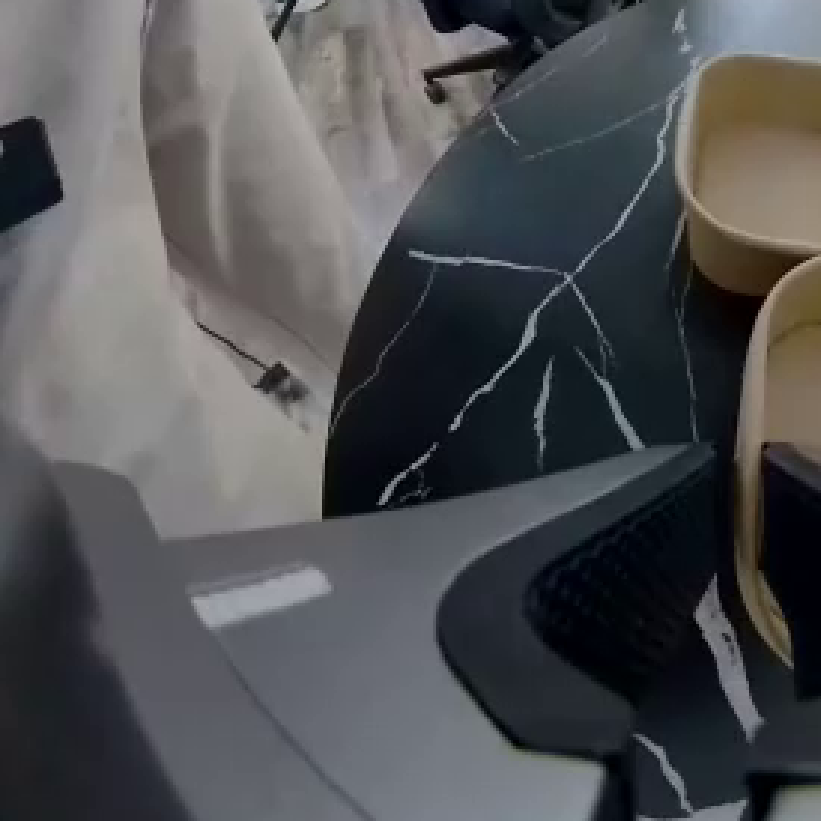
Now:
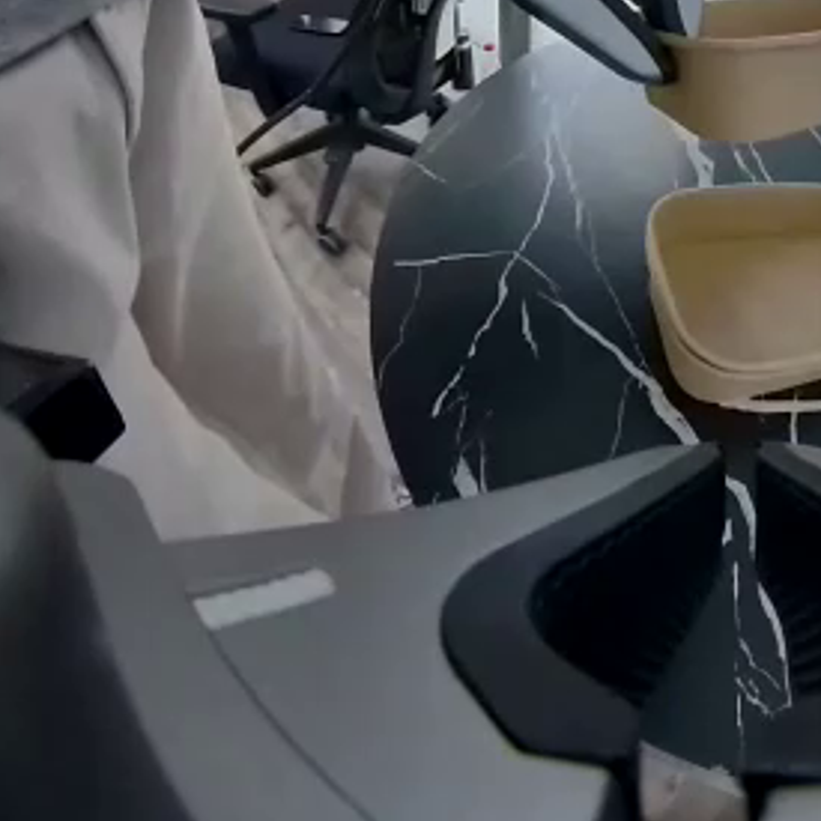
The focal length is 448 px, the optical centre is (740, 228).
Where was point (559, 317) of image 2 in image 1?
[598, 404]
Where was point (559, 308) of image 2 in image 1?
[601, 389]
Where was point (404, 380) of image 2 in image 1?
[363, 433]
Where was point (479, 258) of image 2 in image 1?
[516, 270]
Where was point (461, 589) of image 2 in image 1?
on the gripper
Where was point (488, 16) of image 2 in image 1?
out of view
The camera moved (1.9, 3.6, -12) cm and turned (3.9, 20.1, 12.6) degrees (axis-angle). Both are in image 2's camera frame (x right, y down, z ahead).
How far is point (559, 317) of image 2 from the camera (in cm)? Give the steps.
Same point in image 1: (598, 404)
Lens distortion: too large to triangulate
Depth ≈ 24.0 cm
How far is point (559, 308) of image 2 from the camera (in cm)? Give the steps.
Same point in image 1: (601, 389)
Lens distortion: too large to triangulate
Depth ≈ 24.4 cm
